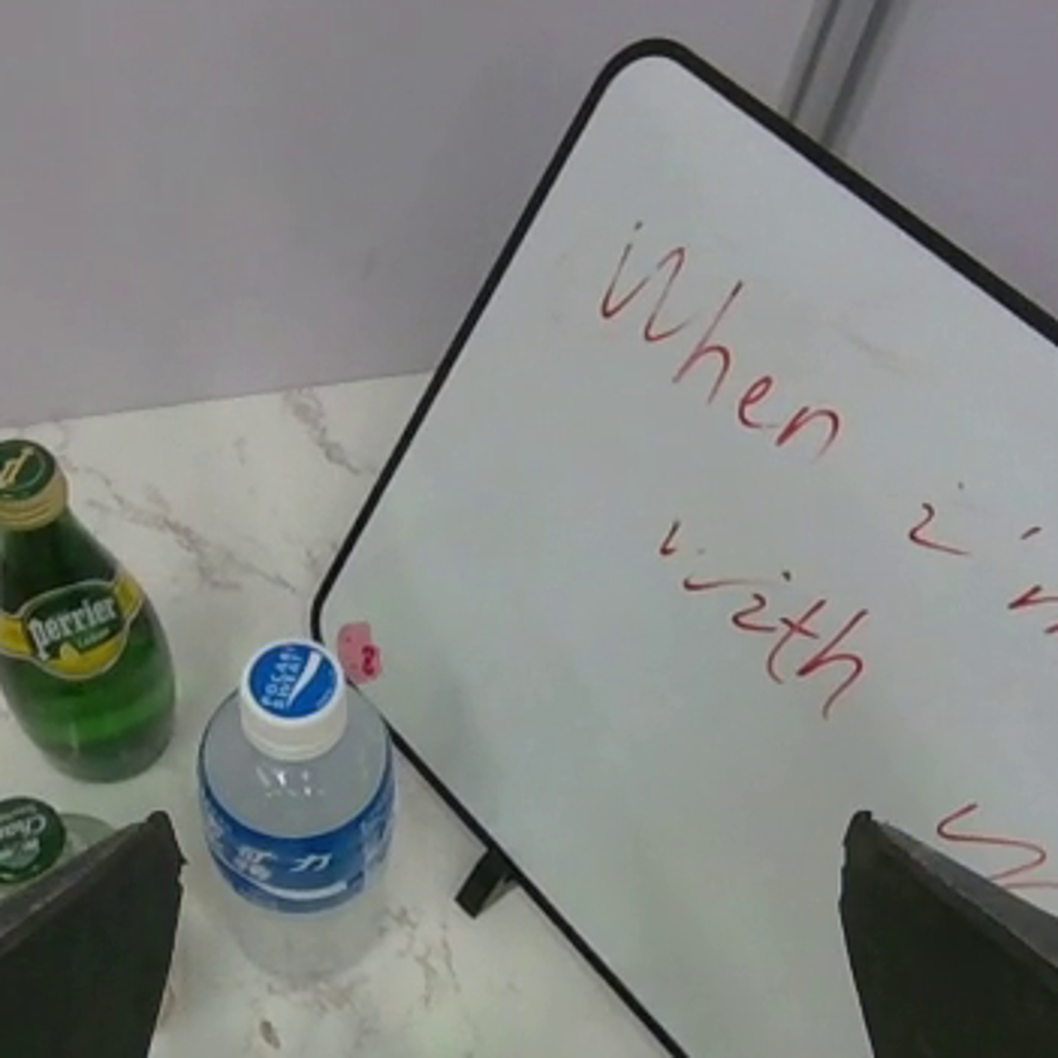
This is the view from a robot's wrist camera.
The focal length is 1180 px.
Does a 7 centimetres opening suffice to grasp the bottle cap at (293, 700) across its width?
Yep.
